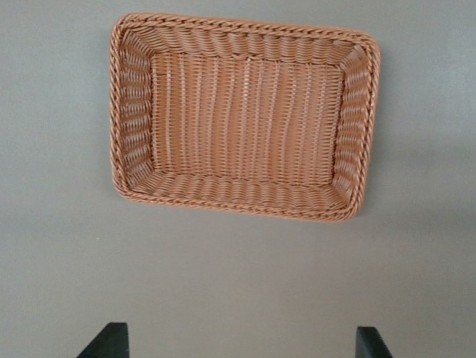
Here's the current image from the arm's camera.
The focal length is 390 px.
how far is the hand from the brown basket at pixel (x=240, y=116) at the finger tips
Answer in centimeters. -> 43.6 centimeters
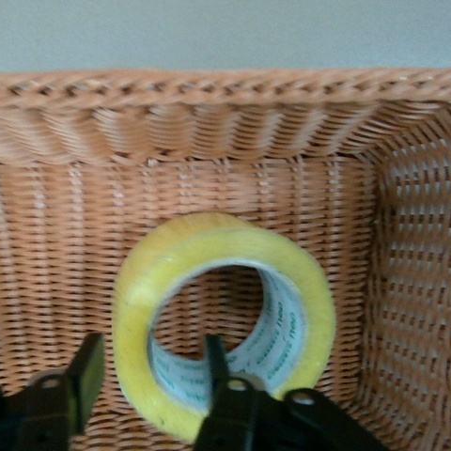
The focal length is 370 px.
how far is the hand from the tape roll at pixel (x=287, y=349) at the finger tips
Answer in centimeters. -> 7.5 centimeters
